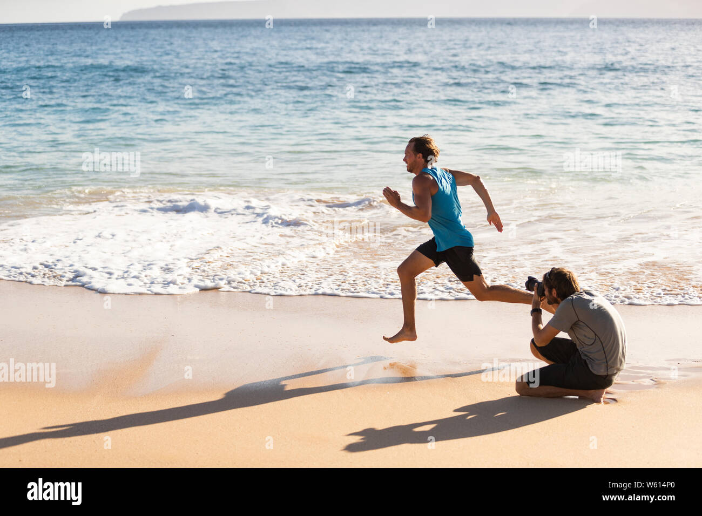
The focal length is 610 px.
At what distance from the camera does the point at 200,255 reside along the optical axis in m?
7.45

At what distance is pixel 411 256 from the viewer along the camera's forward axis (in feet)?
15.1

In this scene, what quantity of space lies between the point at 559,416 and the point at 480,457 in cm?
73

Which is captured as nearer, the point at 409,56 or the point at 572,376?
the point at 572,376

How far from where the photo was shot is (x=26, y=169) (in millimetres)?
13164

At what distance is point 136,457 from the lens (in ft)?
10.8

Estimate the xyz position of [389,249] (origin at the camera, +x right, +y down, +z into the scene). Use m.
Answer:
(0.50, -0.11, 7.91)

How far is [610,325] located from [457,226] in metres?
1.25

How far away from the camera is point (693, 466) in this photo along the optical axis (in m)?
3.10

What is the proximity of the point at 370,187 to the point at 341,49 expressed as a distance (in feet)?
126

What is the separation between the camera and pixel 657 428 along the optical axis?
3512 mm

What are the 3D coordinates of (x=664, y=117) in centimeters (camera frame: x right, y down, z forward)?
(944, -422, 1848)

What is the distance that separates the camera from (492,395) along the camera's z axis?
13.2 ft

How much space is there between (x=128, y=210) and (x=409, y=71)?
23.9 meters

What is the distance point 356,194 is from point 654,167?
21.2ft

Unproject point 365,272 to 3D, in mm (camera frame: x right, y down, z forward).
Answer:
(159, 159, 6812)

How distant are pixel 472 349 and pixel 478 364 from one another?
11.3 inches

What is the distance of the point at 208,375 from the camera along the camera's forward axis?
4367mm

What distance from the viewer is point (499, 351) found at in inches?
187

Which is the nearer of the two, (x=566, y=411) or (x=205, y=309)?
(x=566, y=411)
